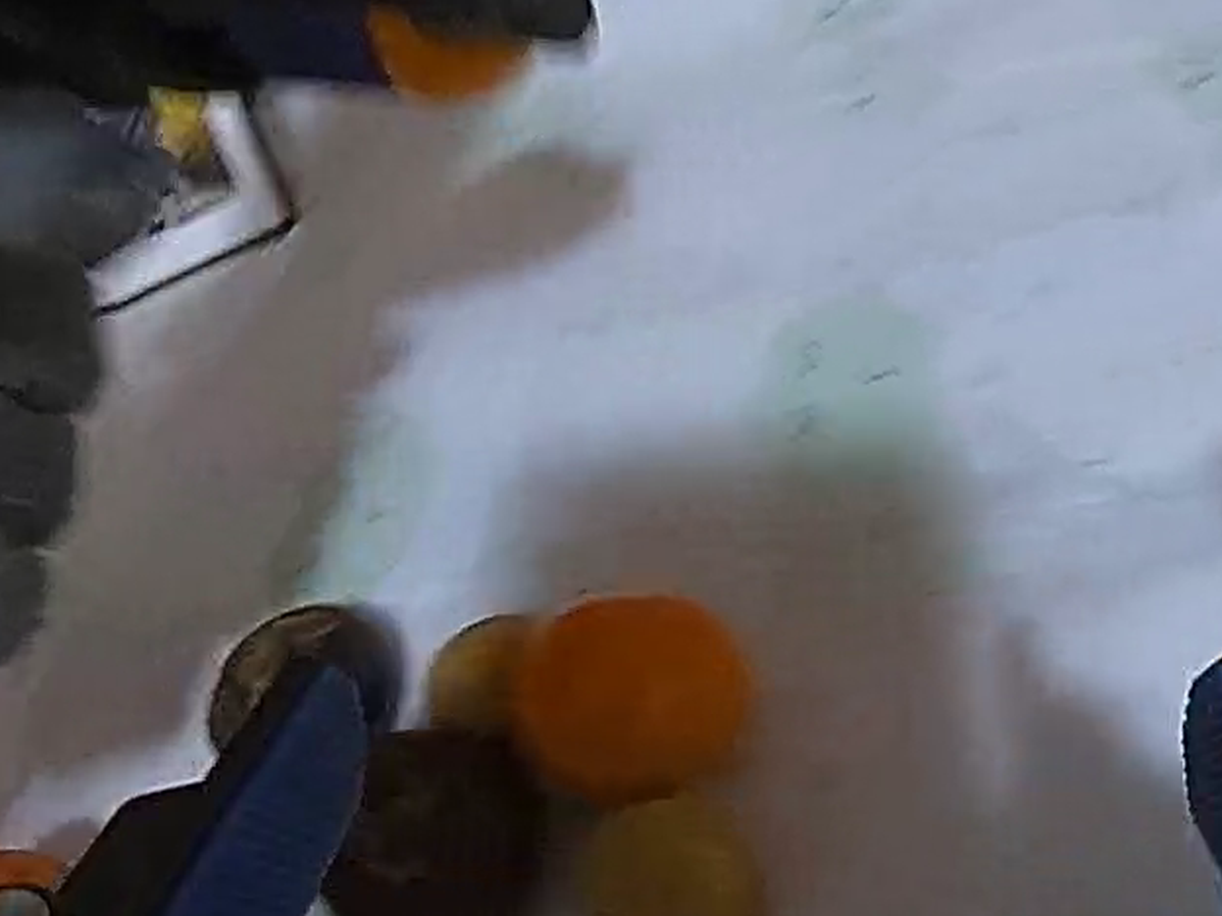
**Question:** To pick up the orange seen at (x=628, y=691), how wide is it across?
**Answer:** 3.9 cm wide.

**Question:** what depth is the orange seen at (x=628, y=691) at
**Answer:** It's about 18.2 cm away.

